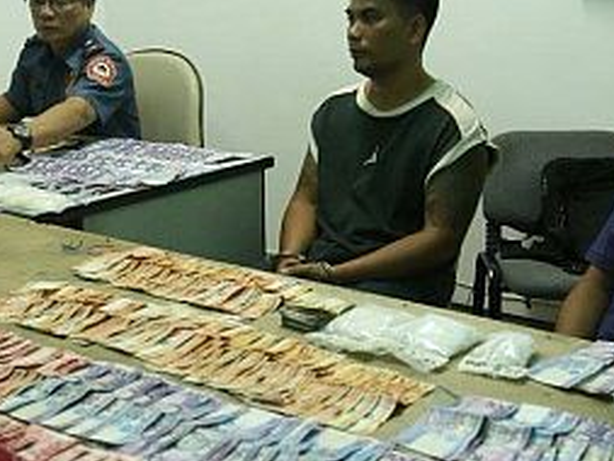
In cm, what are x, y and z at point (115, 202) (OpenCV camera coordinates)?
(-46, -7, 226)

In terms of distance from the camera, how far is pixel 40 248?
71.8 inches

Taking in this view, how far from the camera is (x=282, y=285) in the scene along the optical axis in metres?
1.63

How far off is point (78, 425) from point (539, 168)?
85.0 inches

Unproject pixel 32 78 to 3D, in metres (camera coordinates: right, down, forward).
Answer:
(-0.92, -0.51, 3.15)

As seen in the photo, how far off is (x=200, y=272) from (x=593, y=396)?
0.73 meters

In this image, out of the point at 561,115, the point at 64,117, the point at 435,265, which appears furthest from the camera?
the point at 561,115

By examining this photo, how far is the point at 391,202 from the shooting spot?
87.9 inches

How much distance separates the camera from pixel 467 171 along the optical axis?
215 cm

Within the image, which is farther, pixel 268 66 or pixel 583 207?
pixel 268 66

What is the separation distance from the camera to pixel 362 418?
1139mm

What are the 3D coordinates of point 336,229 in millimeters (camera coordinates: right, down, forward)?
(70, -2, 2326)

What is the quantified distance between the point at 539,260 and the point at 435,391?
5.42ft

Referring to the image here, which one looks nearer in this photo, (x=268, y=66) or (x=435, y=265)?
(x=435, y=265)

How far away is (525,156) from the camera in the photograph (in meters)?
3.01

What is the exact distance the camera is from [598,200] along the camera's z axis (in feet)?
9.12

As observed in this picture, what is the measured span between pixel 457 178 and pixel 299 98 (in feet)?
6.03

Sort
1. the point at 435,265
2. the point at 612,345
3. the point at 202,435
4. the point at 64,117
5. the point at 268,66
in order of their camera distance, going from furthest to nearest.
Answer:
the point at 268,66 > the point at 64,117 > the point at 435,265 > the point at 612,345 > the point at 202,435

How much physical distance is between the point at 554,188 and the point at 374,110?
777 millimetres

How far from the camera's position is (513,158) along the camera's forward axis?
301 centimetres

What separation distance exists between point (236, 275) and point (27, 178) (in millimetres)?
974

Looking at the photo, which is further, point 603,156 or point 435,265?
point 603,156

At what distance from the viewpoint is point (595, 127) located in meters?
3.29
